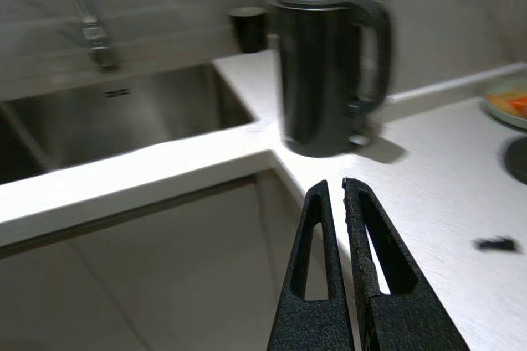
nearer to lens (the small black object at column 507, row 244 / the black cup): the small black object
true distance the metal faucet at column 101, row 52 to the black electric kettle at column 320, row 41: 664 millimeters
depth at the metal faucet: 852 millimeters
